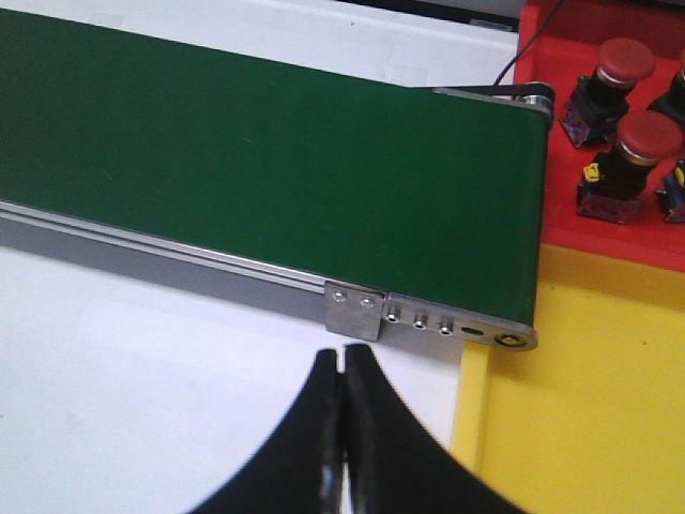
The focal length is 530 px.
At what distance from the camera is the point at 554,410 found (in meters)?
0.316

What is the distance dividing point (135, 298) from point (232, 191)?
0.355ft

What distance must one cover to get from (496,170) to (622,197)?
10.5 centimetres

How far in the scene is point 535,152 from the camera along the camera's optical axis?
1.069 ft

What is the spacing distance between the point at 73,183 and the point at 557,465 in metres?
0.321

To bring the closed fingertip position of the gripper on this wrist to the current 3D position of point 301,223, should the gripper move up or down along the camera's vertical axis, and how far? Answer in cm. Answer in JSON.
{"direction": "up", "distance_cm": 4.4}

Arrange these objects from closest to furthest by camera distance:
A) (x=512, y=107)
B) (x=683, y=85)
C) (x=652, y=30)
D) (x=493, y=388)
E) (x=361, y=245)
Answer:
(x=361, y=245)
(x=493, y=388)
(x=512, y=107)
(x=683, y=85)
(x=652, y=30)

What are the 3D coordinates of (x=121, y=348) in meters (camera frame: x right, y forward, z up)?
(-0.137, 0.335, -0.066)

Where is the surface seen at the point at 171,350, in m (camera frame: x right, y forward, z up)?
(-0.106, 0.335, -0.067)

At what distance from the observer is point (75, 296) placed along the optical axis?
353mm

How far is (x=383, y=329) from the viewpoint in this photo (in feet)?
1.127

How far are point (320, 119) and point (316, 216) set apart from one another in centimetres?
7.4

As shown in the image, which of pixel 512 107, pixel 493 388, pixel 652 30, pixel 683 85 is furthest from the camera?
pixel 652 30

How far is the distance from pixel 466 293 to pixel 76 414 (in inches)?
9.35

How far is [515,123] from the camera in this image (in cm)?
33.7

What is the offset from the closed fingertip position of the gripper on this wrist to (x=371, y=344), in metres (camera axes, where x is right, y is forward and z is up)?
(0.018, 0.222, -0.032)

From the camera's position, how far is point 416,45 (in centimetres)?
47.3

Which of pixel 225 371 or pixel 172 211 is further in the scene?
pixel 225 371

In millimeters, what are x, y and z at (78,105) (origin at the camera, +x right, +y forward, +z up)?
(-167, 341, 89)

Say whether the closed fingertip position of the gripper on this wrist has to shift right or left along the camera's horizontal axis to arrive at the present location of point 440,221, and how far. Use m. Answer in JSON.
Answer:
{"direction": "right", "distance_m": 0.055}

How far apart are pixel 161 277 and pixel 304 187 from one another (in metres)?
0.125

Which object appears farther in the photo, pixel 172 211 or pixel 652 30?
pixel 652 30

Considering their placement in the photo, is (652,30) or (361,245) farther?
(652,30)

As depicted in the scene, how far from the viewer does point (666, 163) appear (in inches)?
16.29

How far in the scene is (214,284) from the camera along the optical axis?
35.8 cm

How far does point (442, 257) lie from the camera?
0.949ft

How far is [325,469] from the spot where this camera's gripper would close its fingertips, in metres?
0.046
